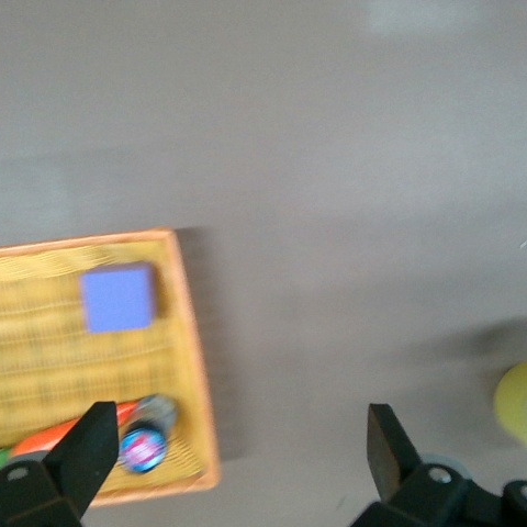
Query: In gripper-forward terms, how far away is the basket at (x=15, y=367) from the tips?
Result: about 31.2cm
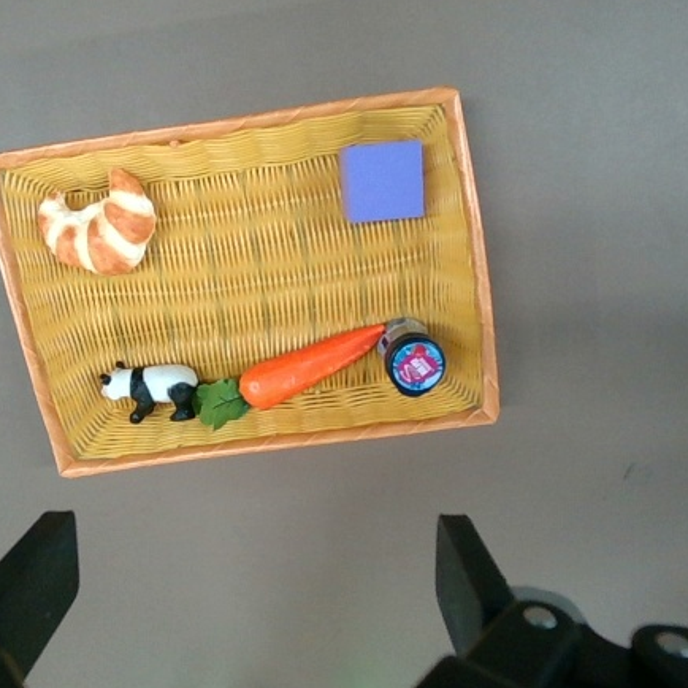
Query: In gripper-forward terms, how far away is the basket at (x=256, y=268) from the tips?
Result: about 41.4cm
